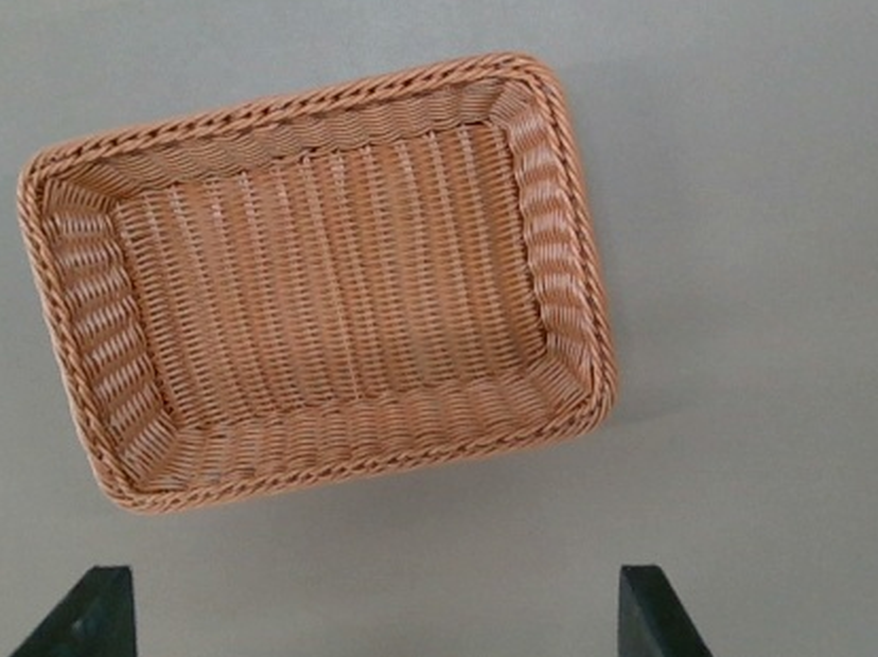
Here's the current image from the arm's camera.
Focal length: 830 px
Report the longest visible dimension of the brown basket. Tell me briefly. I'd guess 13.3 inches.
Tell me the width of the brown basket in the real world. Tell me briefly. About 9.4 inches.
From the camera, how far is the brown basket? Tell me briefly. Estimated at 22.1 inches.
